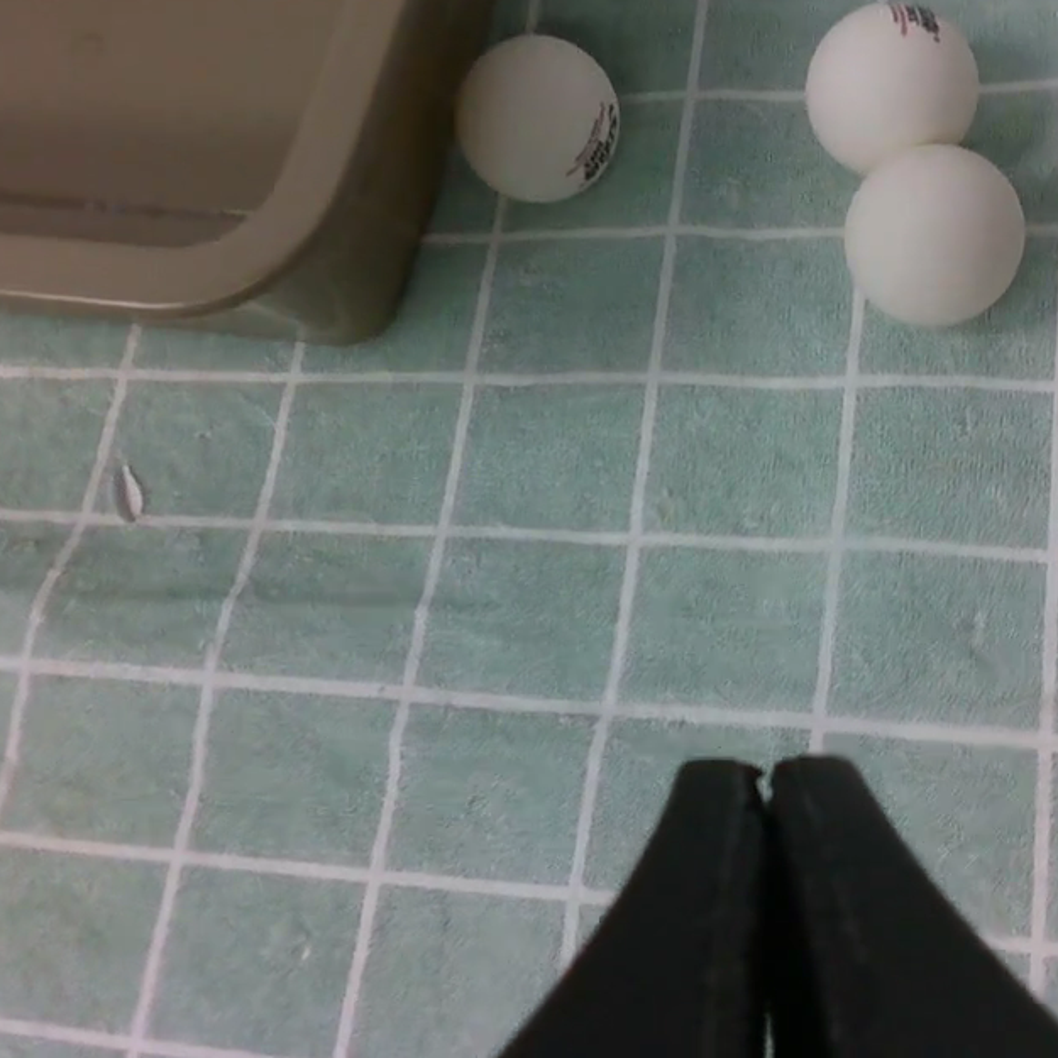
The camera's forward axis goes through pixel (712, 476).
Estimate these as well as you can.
position of the table tennis ball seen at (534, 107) wrt camera, x right, y down, z forward, units cm? Answer: [-4.3, -8.9, 37.2]
